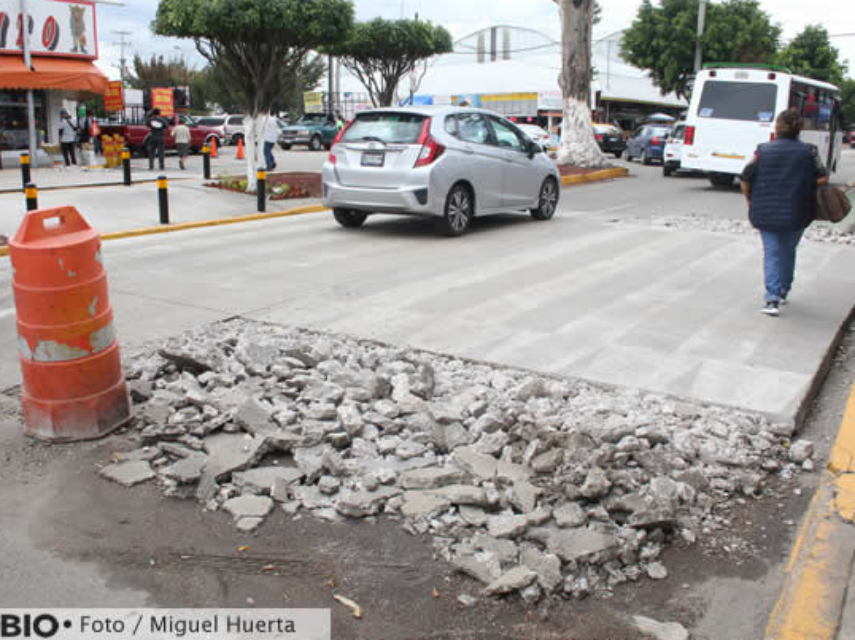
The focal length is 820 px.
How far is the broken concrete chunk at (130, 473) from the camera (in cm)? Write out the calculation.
Opposite edges: (100, 474), (150, 465)
Physical size ≈ 25.0 cm
Apparent size = √((150 - 100)² + (474 - 465)²) = 51 px
Distance = focal length × physical size / apparent size = 820 × 25.0 / 51 = 402.0 cm
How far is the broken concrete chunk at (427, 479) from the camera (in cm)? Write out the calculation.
Opposite edges: (401, 480), (463, 474)
Physical size ≈ 29.4 cm
Apparent size = √((463 - 401)² + (480 - 474)²) = 62 px
Distance = focal length × physical size / apparent size = 820 × 29.4 / 62 = 388.8 cm
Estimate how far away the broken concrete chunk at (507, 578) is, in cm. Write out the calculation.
Opposite edges: (484, 591), (535, 571)
Physical size ≈ 20.7 cm
Apparent size = √((535 - 484)² + (591 - 571)²) = 55 px
Distance = focal length × physical size / apparent size = 820 × 20.7 / 55 = 308.6 cm
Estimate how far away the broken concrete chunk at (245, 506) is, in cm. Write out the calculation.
Opposite edges: (223, 507), (273, 505)
Physical size ≈ 23.0 cm
Apparent size = √((273 - 223)² + (507 - 505)²) = 50 px
Distance = focal length × physical size / apparent size = 820 × 23.0 / 50 = 377.2 cm
